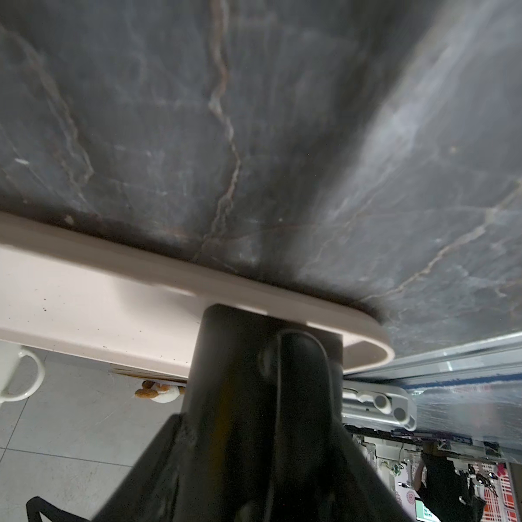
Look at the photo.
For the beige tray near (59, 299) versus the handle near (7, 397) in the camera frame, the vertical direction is up.
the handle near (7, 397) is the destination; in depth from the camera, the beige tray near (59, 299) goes farther
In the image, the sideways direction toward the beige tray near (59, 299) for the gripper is left.
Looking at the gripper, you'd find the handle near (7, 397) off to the left in this shot.
